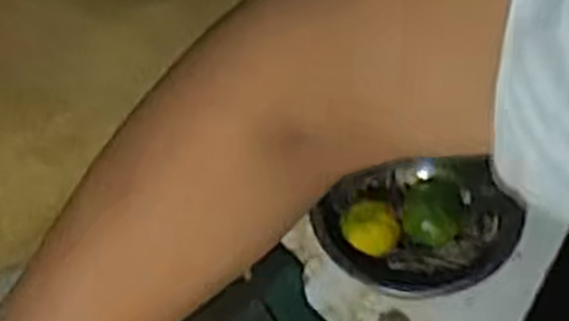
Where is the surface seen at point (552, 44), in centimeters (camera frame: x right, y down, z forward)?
(6.5, -2.8, 22.5)

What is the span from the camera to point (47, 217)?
787mm

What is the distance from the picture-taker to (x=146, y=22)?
3.007 ft

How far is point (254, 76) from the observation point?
0.336m

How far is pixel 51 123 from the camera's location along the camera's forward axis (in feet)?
2.742

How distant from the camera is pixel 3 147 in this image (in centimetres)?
82.3

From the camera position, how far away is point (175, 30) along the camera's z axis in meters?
0.911

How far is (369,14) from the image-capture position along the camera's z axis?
0.299 metres

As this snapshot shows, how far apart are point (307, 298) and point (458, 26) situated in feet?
1.625

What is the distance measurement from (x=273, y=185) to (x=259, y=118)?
3.2 cm

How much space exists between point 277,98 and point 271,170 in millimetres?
36

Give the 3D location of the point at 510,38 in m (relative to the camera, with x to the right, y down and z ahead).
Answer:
(0.058, -0.031, 0.235)

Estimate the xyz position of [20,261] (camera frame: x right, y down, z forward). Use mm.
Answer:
(-211, 81, 755)

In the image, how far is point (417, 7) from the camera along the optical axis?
0.290 meters

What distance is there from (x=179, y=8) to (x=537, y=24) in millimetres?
736

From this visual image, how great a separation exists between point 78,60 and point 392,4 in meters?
0.620

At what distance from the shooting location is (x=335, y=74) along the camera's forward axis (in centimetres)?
31.3

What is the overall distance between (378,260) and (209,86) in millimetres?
409
